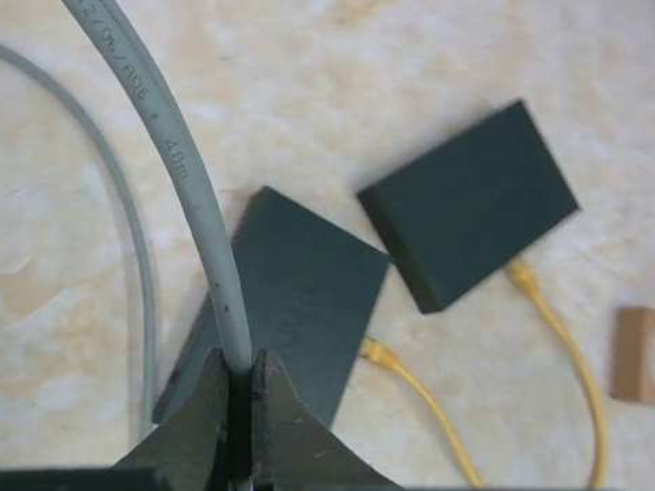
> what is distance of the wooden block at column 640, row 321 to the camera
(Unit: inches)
18.5 inches.
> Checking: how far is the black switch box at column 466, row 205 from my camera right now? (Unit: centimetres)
42.2 centimetres.
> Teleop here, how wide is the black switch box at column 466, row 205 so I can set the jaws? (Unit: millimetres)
97 millimetres.
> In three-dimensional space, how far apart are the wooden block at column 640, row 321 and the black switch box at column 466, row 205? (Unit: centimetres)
18.6 centimetres.
